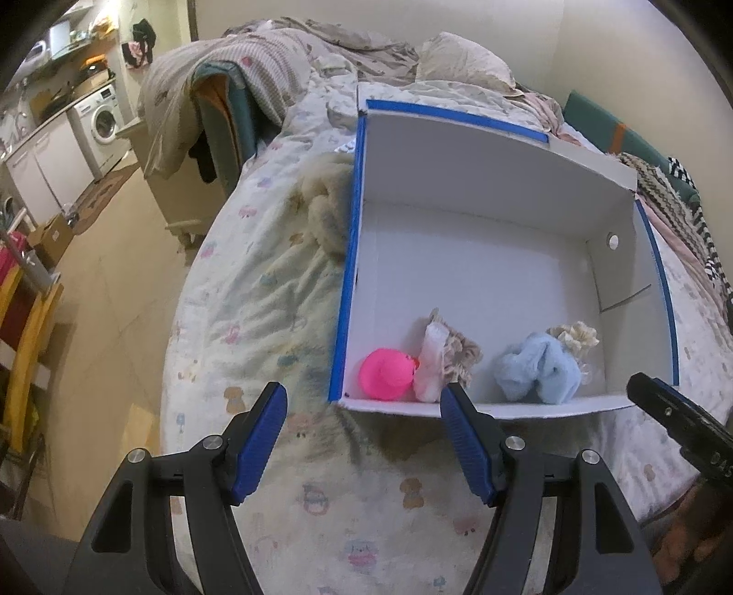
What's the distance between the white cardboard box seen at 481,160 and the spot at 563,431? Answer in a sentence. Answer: I get 0.288m.
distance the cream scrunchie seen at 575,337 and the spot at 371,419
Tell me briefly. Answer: Estimated: 0.217m.
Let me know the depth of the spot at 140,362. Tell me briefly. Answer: 0.712m or so.
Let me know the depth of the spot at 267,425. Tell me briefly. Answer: About 0.091m from the camera.
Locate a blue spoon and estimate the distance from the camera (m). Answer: I'd need a view that shows the blue spoon, and this one doesn't.
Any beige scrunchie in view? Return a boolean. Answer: True
